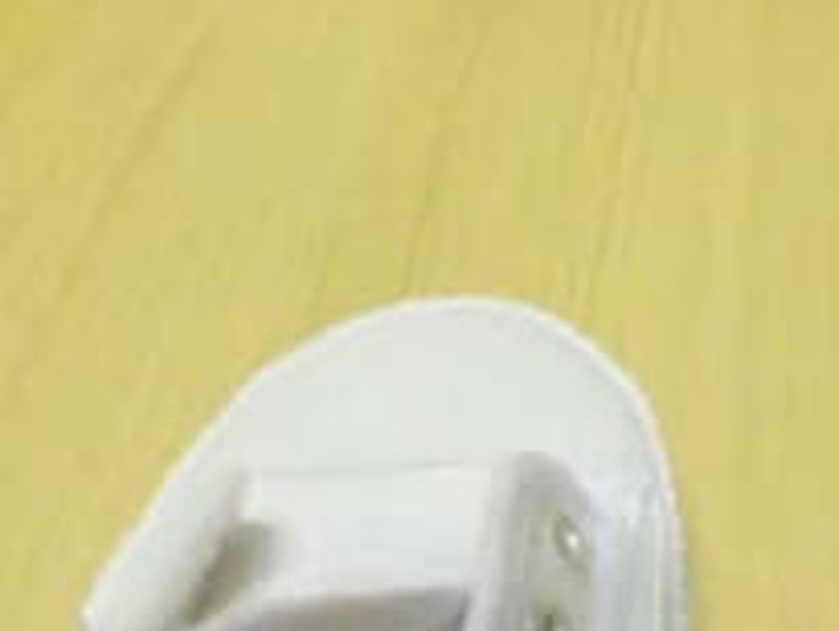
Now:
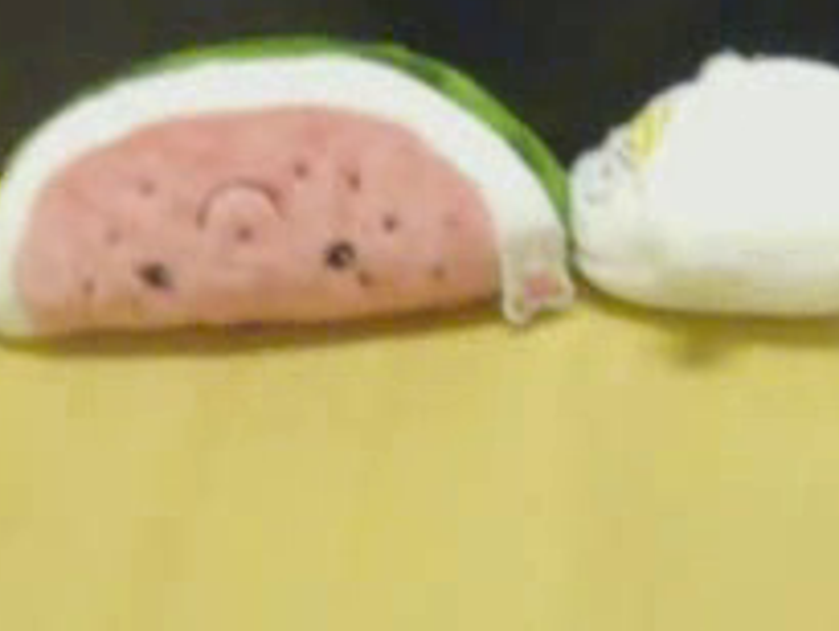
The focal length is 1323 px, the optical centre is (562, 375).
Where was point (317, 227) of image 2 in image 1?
out of view
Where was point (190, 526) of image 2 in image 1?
[482, 80]
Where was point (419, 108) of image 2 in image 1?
out of view
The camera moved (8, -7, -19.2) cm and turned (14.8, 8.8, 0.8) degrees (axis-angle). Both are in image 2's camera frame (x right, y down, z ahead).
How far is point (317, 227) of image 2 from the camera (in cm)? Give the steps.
In image 1: out of view, so can't triangulate
Depth ≈ 60.3 cm
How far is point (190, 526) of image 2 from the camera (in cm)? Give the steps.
In image 1: (482, 80)
Lens distortion: too large to triangulate
Depth ≈ 51.7 cm
